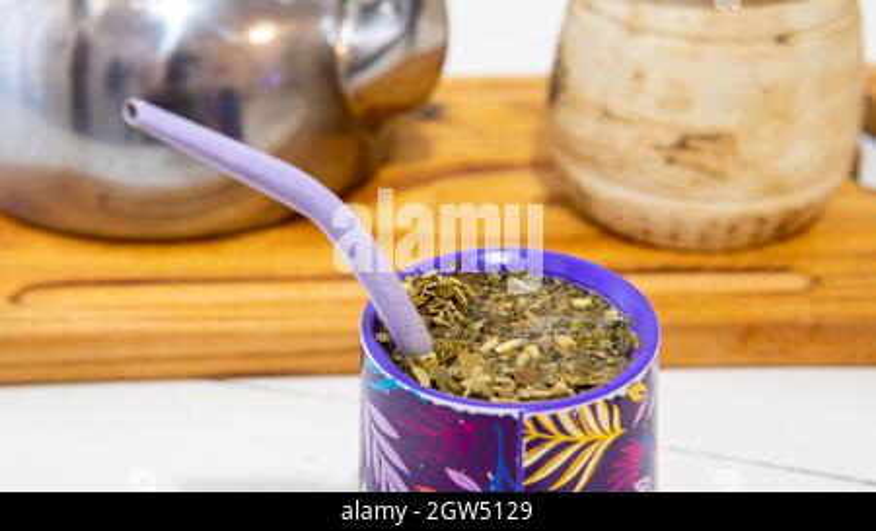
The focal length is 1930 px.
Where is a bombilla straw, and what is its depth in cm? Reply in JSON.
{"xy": [302, 205], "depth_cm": 50.3}
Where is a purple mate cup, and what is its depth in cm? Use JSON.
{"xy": [524, 428], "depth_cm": 51.3}
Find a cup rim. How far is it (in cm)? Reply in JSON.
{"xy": [551, 269], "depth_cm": 57.1}
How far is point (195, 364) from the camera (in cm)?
73.9
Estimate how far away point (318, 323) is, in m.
0.73
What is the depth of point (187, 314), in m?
0.74
